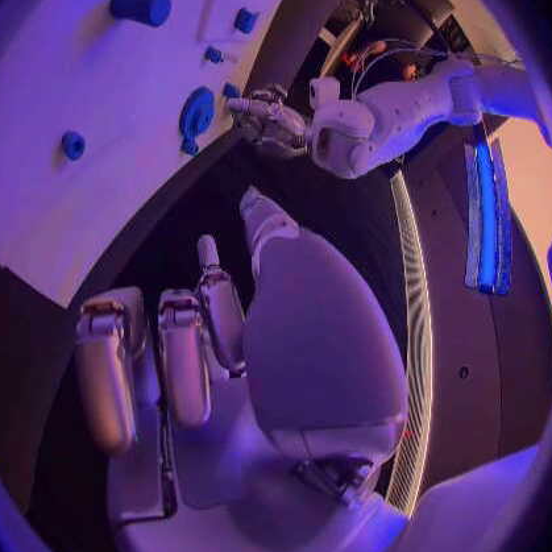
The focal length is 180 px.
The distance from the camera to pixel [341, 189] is 132.9 cm.
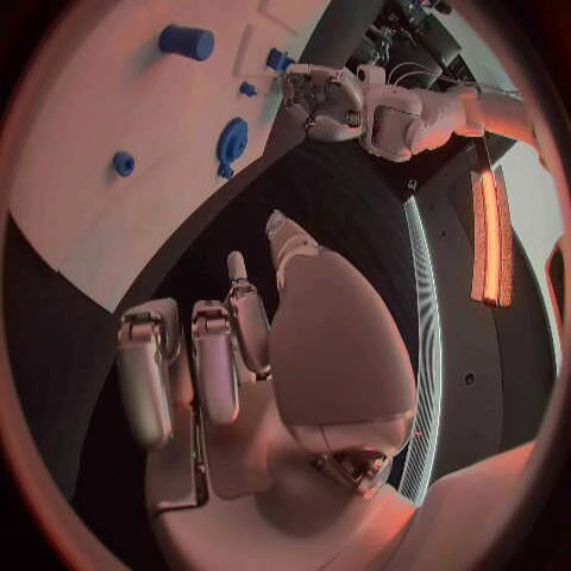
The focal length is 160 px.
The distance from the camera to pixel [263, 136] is 28.2 cm.
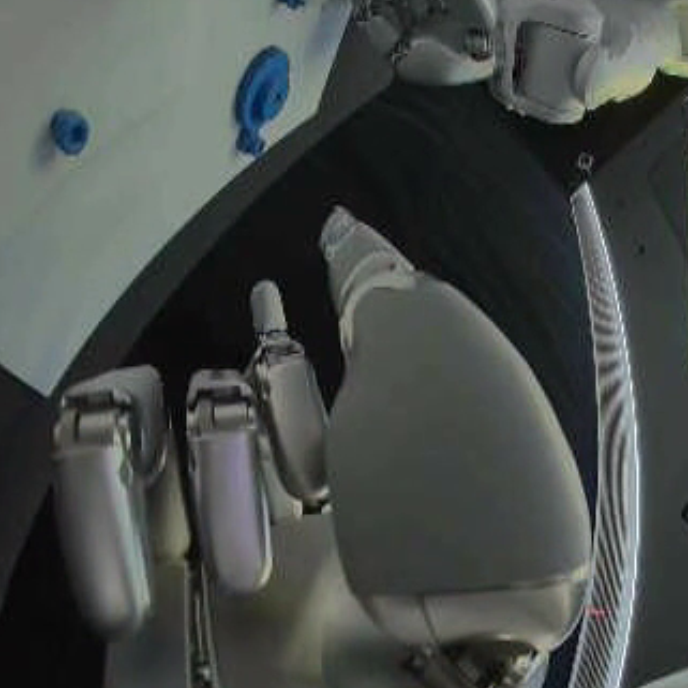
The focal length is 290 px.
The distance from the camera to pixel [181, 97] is 13.4 cm.
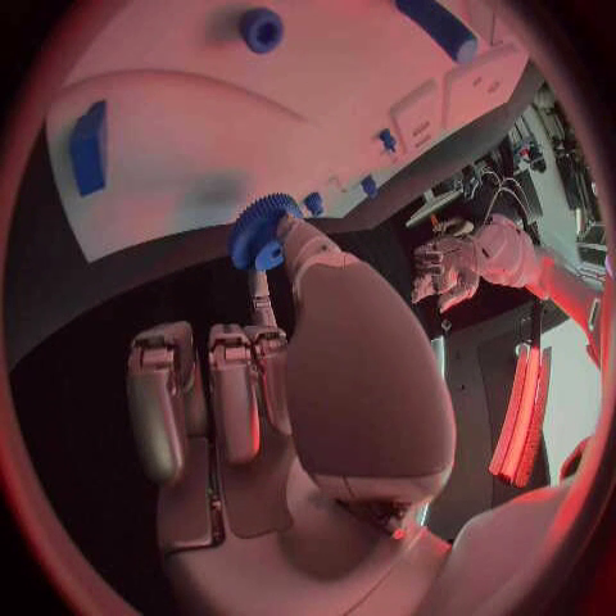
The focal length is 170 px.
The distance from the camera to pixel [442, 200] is 104.7 cm.
